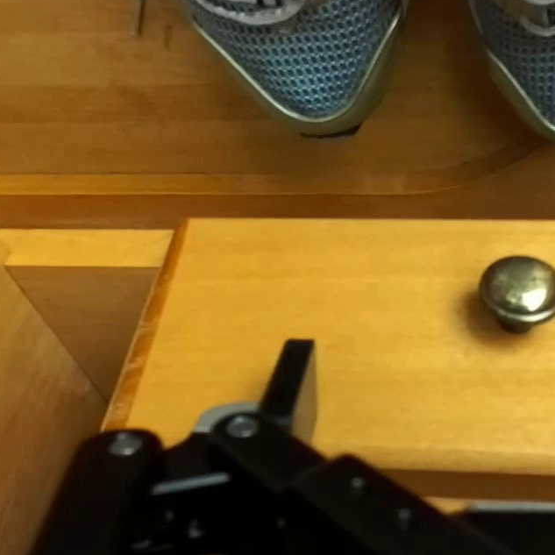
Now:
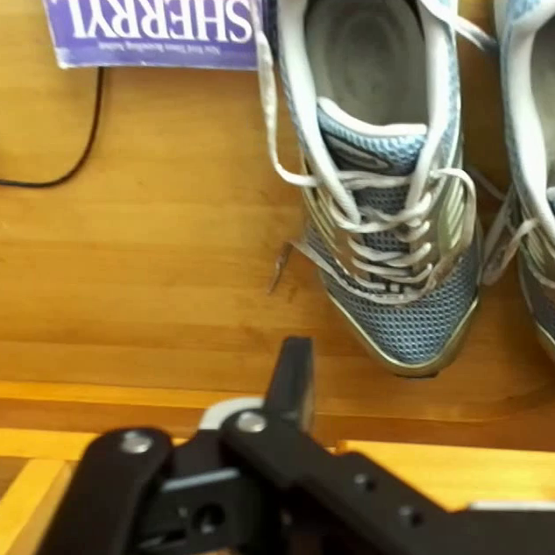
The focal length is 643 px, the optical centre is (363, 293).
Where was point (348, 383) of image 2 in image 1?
[264, 155]
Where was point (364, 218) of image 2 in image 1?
out of view
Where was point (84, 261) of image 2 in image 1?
out of view
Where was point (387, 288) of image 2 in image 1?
[259, 1]
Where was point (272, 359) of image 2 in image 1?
[164, 128]
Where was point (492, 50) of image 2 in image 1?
out of view
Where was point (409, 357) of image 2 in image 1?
[311, 107]
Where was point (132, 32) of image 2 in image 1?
out of view
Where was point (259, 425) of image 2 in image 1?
on the gripper
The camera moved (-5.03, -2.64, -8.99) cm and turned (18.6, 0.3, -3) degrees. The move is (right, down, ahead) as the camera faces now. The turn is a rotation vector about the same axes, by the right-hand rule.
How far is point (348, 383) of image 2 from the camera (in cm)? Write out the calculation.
Same point in image 1: (264, 155)
Lens distortion: small
With the camera's turn undone = (264, 155) rotated by (-18.6, -0.3, 3) degrees = (264, 361)
Disparity in x = 264 − 348 = -84 px
Pixels from centre = 264 − 363 = -99 px
Depth = (focal length × move right − pixels from centre × move ahead) ÷ disparity = (643 × (-5.03) − (-99) × (-8.99)) ÷ (-84) = (-3234.29 − 890.01) ÷ (-84) = -4124.3 ÷ (-84) = 49.1 cm
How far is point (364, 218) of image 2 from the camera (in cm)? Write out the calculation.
Same point in image 1: out of view, so can't triangulate
Estimated depth ≈ 30.3 cm
